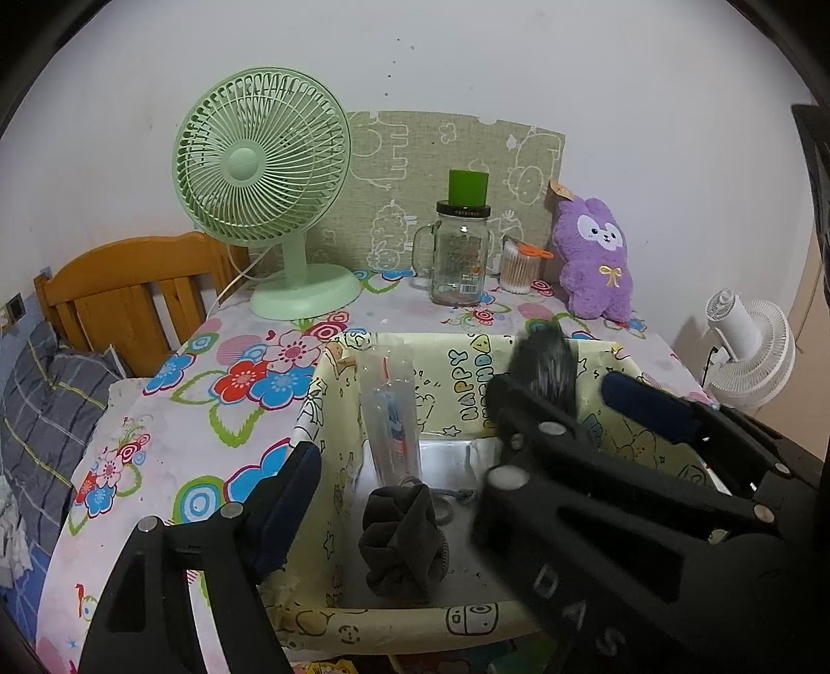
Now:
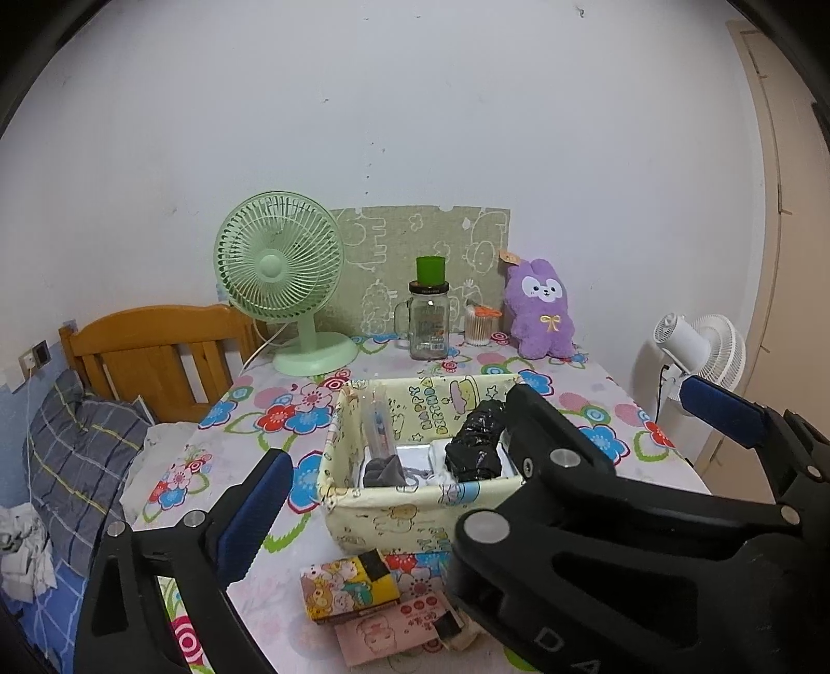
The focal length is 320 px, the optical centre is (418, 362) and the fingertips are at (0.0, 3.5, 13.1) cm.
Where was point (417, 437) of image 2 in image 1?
[452, 431]
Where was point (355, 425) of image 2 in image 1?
[349, 410]
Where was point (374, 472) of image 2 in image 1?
[386, 502]
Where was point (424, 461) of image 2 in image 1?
[460, 470]
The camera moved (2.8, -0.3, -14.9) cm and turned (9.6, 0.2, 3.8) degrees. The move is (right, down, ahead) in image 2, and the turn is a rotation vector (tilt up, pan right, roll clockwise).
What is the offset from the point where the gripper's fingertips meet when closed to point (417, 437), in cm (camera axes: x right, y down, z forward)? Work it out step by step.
Same point in image 1: (452, 431)
Lens distortion: small
With the camera's turn undone = (452, 431) rotated by (-9.6, -0.2, -3.8) degrees = (459, 487)
Disparity in y = 487 - 437 = 50 px
Pixels from centre = 487 - 362 = 125 px
Depth = (focal length * move down - pixels from centre * move ahead) / disparity = (320 * (-0.3) - 125 * (-14.9)) / 50 = (-96 - (-1862.5)) / 50 = 1766.5 / 50 = 35.3 cm
Right of the camera: about 0.0 cm
Down from the camera: about 8.4 cm
From the fingertips = (right, down, depth) - fingertips = (0.0, 8.4, 35.3) - (0.0, 3.5, 13.1) = (0.0, 4.9, 22.2) cm
Between the fingers? no
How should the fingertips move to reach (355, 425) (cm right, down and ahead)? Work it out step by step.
Same point in image 1: (349, 410)
Lens distortion: small
With the camera's turn undone = (349, 410) rotated by (-9.6, -0.2, -3.8) degrees = (350, 472)
Disparity in y = 472 - 425 = 47 px
Pixels from centre = 472 - 362 = 110 px
Depth = (focal length * move down - pixels from centre * move ahead) / disparity = (320 * (-0.3) - 110 * (-14.9)) / 47 = (-96 - (-1639)) / 47 = 1543 / 47 = 32.8 cm
Right of the camera: about -6.6 cm
Down from the camera: about 6.6 cm
From the fingertips = (right, down, depth) - fingertips = (-6.6, 6.6, 32.8) - (0.0, 3.5, 13.1) = (-6.6, 3.1, 19.7) cm
Between the fingers? no
